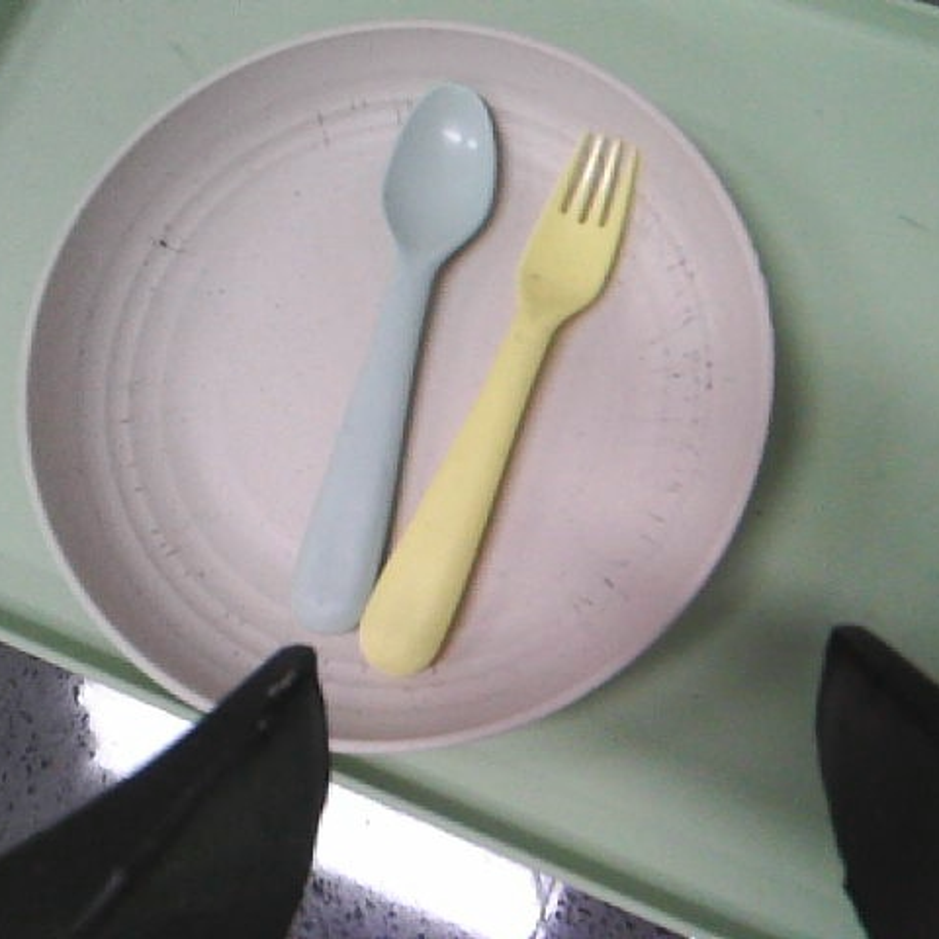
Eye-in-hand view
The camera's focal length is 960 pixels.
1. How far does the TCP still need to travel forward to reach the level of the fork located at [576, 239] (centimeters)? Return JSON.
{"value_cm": 18.6}
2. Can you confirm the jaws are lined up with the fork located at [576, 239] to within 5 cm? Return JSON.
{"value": true}
